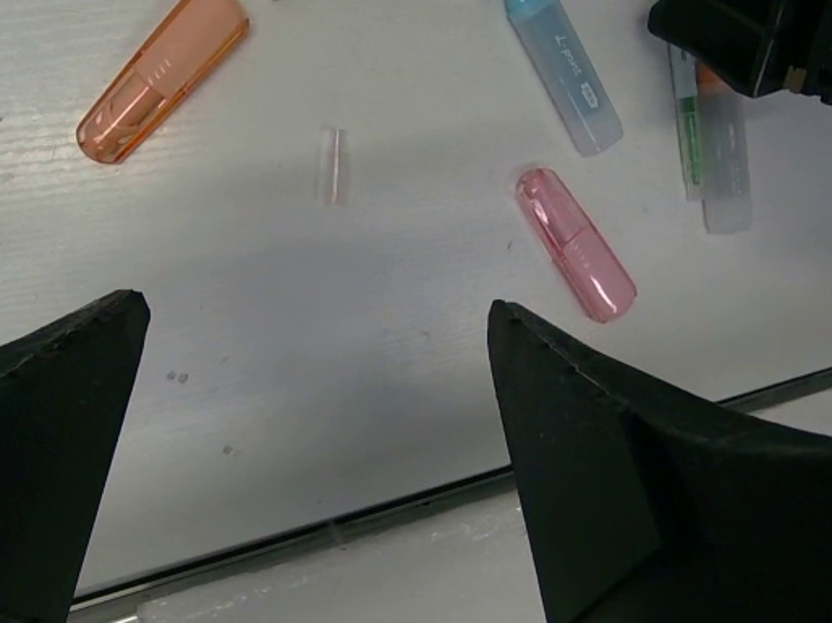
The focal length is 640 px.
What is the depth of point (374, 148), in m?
0.285
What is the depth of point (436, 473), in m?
0.307
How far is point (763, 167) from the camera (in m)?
0.337
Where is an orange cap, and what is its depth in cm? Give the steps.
Pixel: (206, 23)
Endpoints: (136, 54), (183, 97)
Apparent size = √((183 − 136)² + (97 − 54)²) = 64 px
Actual size ≈ 2.4 cm
Depth = focal length × actual size / apparent size = 640 × 2.4 / 64 = 24.0 cm
